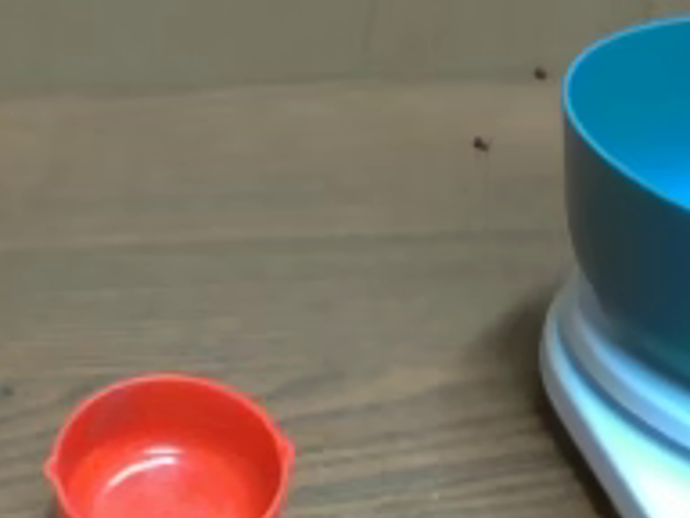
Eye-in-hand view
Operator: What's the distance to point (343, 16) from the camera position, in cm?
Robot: 61.5 cm
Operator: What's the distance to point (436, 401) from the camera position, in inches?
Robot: 15.8 in
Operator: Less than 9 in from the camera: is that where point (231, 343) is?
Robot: no
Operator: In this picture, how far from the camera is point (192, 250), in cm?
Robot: 47.1 cm
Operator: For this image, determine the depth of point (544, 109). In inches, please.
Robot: 24.2 in
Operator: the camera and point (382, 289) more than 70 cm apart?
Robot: no
